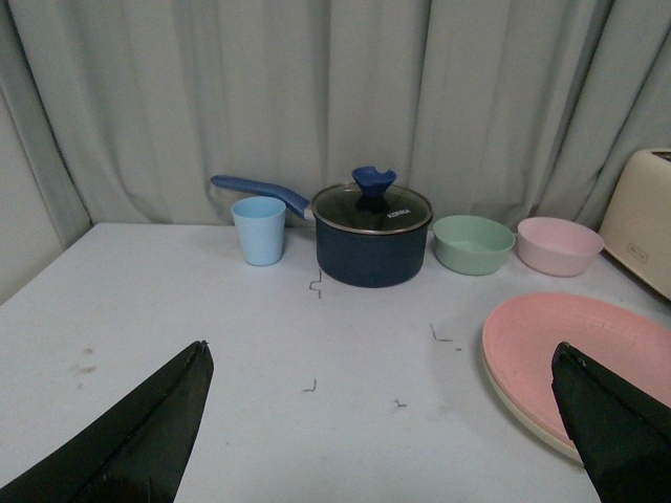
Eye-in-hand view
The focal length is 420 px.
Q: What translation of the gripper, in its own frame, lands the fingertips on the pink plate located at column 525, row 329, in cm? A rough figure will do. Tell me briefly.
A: Move 21cm right, 24cm down and 30cm forward.
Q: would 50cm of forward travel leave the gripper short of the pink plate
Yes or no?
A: no
